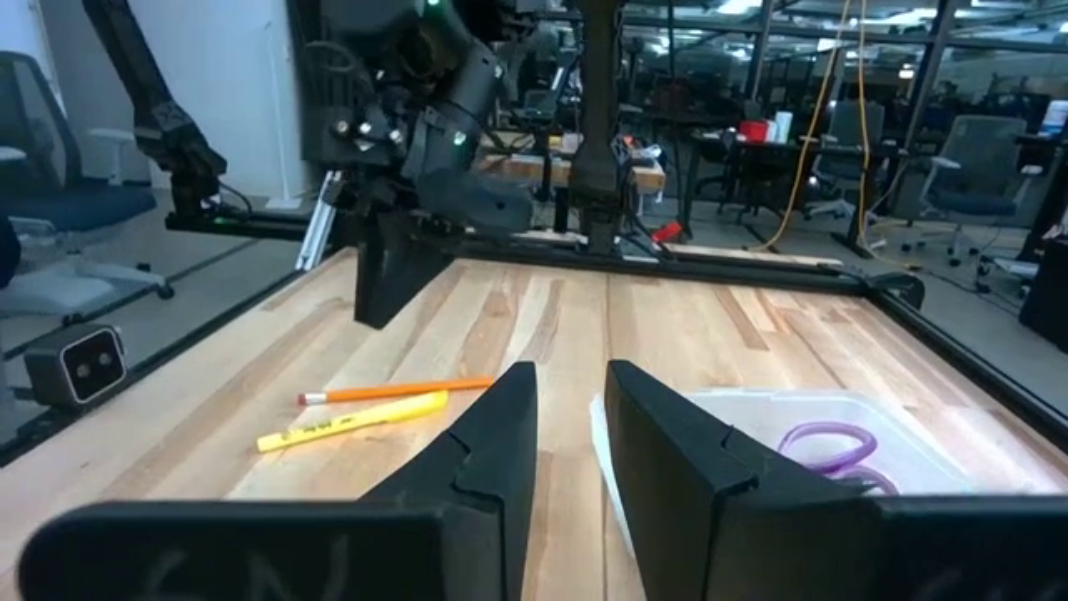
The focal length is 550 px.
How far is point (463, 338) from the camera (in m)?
0.536
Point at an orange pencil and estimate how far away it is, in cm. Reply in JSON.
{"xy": [351, 394], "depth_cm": 42.2}
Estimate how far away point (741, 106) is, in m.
3.722
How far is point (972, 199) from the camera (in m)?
3.406
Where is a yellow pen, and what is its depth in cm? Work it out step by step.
Pixel: (413, 408)
Edge pixels: (258, 443), (446, 399)
Size in pixels = √((446 − 258)² + (443 − 399)²) = 193 px
Actual size ≈ 13.3 cm
Depth = focal length × actual size / size in pixels = 550 × 13.3 / 193 = 37.9 cm
